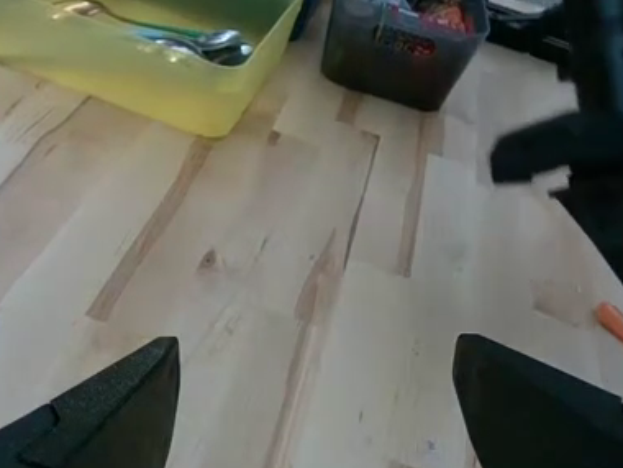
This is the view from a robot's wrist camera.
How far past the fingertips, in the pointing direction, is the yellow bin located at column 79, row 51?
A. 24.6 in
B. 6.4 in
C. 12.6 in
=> C.
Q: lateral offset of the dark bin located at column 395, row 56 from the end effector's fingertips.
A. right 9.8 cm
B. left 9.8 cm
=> A.
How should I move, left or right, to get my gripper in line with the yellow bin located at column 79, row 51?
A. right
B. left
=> B.
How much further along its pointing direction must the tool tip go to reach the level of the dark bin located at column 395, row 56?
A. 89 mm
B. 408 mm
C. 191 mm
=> B.
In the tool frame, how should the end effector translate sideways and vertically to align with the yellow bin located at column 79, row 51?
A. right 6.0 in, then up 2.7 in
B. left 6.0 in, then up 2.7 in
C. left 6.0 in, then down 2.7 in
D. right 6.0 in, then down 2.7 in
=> B.
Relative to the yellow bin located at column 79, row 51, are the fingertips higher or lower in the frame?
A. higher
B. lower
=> B.
